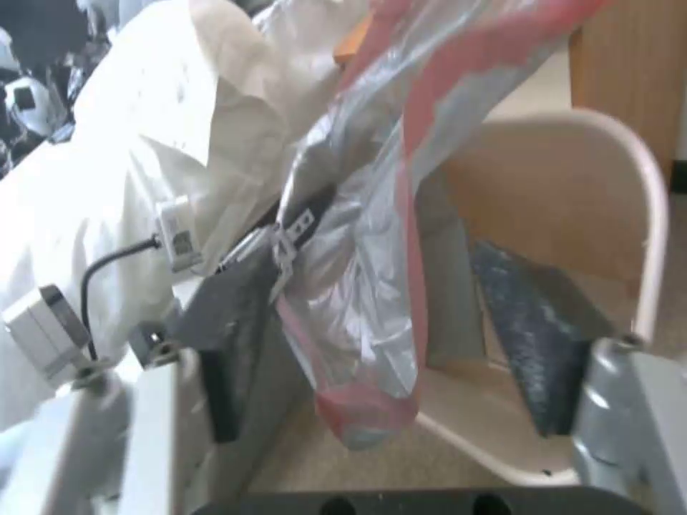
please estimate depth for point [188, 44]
That's 0.440 metres.
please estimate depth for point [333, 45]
That's 0.693 metres.
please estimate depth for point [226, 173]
That's 0.567 metres.
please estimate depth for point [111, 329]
That's 0.490 metres.
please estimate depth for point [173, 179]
That's 0.521 metres.
